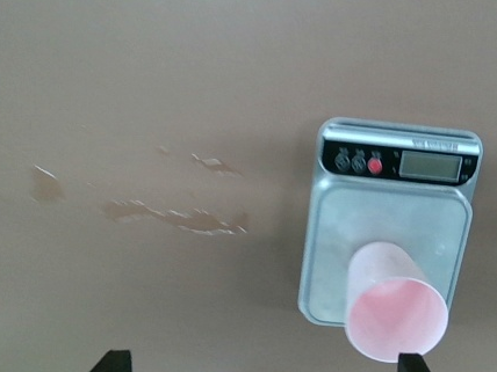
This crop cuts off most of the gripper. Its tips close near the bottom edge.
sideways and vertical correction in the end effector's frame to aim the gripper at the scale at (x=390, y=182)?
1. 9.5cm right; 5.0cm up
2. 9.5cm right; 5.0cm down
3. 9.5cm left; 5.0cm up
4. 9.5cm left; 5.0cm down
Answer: 1
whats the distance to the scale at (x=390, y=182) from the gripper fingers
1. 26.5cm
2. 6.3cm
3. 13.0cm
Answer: 1
